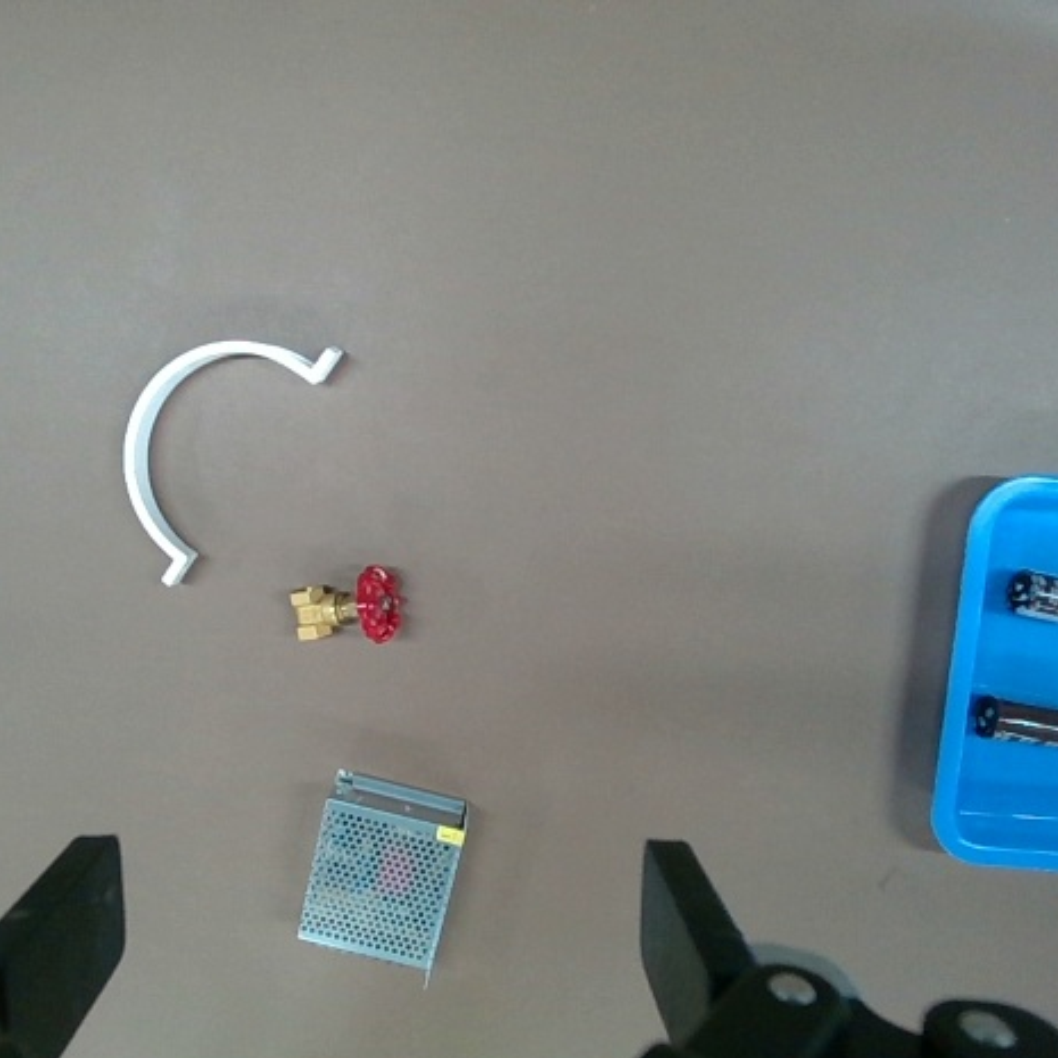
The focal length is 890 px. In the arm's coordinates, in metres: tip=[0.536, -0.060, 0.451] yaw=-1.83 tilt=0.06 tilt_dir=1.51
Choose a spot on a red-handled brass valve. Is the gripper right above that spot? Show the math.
Red-handled brass valve: at (321, 608)
Spot straight below the gripper: (463, 578)
Error right in the picture ~ -0.096 m
Error up in the picture ~ -0.017 m
Picture right, in the arm's axes = (cos(yaw), sin(yaw)) = (cos(-1.83), sin(-1.83)) = (-0.256, -0.967)
Picture up, in the arm's axes = (-sin(yaw), cos(yaw)) = (0.967, -0.256)
Move = error right * picture right + error up * picture up = -0.096 * (-0.256, -0.967) + (-0.017) * (0.967, -0.256) = (0.008, 0.097) m
New position = tip + move = (0.536, -0.060) + (0.008, 0.097) = (0.544, 0.037) m
Length of the move = sqrt(0.008**2 + 0.097**2) = 0.097 m
Lined up (within 0.02 m)? 0.097 >= 0.02, so no
